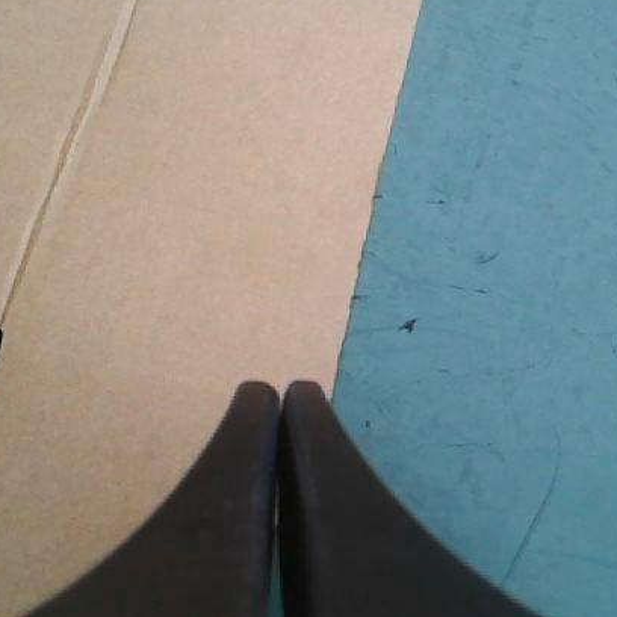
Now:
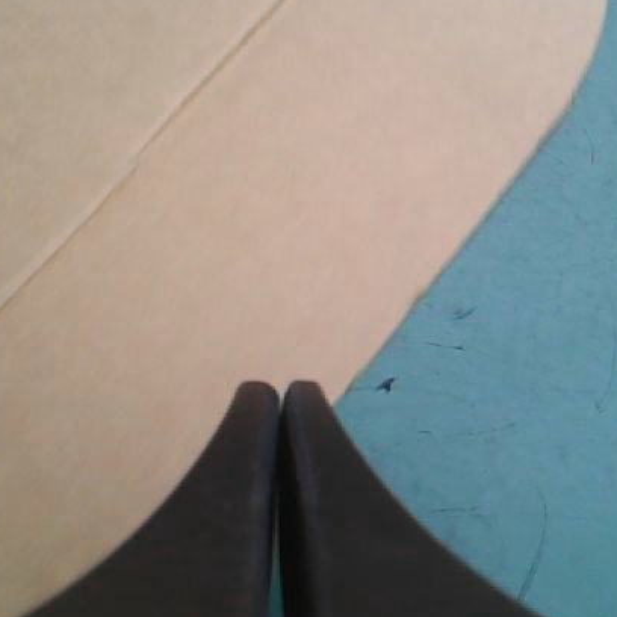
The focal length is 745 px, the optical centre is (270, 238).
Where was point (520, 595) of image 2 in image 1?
[531, 529]
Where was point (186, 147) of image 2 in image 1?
[216, 88]
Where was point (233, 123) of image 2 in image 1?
[263, 64]
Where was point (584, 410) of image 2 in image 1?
[602, 354]
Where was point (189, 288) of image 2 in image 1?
[218, 227]
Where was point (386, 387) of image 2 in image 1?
[408, 328]
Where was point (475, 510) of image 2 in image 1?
[491, 445]
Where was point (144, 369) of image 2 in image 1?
[174, 305]
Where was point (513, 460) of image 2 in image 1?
[530, 399]
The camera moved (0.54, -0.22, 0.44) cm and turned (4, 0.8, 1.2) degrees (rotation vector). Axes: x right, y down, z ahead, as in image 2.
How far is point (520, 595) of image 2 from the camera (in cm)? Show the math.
In image 1: (531, 529)
Lens distortion: small
With the camera's turn undone = (531, 529) rotated by (-4, -0.8, -1.2) degrees = (534, 583)
Disparity in x = 534 − 520 = 14 px
Pixels from centre = 534 − 270 = 264 px
Depth = (focal length × move right − pixels from centre × move ahead) / disparity = (745 × 0.54 − 264 × 0.44) / 14 = (402.3 − 116.16) / 14 = 286.14 / 14 = 20.4 cm
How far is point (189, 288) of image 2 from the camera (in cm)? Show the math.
In image 1: (218, 227)
Lens distortion: small
With the camera's turn undone = (218, 227) rotated by (-4, -0.8, -1.2) degrees = (208, 280)
Disparity in x = 208 − 189 = 19 px
Pixels from centre = 208 − 270 = -62 px
Depth = (focal length × move right − pixels from centre × move ahead) / disparity = (745 × 0.54 − (-62) × 0.44) / 19 = (402.3 − (-27.28)) / 19 = 429.58 / 19 = 22.6 cm
